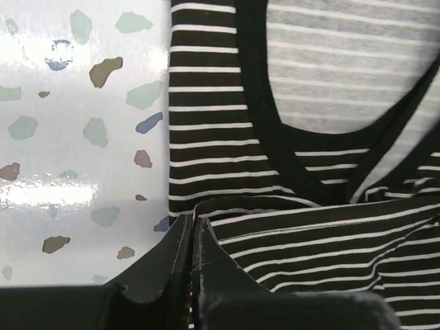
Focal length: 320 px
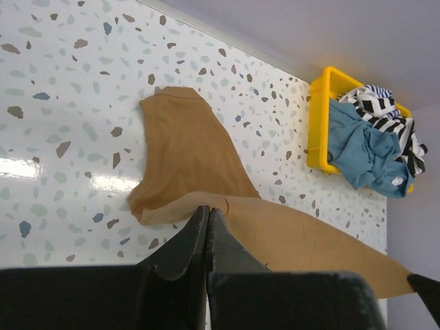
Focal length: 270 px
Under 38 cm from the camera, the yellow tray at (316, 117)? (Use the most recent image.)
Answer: No.
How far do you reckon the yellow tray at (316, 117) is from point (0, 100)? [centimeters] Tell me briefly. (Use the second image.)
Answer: Straight-line distance, the yellow tray at (316, 117) to point (0, 100): 57.8 cm.
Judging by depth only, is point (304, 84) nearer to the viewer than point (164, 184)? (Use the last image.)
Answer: No.
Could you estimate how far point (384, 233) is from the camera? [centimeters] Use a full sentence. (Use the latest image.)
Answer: Point (384, 233) is at a depth of 75.8 cm.
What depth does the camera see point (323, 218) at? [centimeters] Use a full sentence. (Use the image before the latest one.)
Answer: The range from the camera to point (323, 218) is 18.5 cm.
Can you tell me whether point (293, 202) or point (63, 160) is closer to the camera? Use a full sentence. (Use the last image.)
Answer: For point (293, 202) versus point (63, 160), closer to the camera is point (63, 160).
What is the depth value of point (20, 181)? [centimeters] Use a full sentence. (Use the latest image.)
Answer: Relative to the camera, point (20, 181) sits at a depth of 35.4 cm.
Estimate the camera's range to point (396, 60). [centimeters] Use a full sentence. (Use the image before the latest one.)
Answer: From where the picture was taken, point (396, 60) is about 18.7 cm away.
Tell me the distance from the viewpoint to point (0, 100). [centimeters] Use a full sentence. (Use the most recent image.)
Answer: Measured from the camera, point (0, 100) is 35.3 cm away.
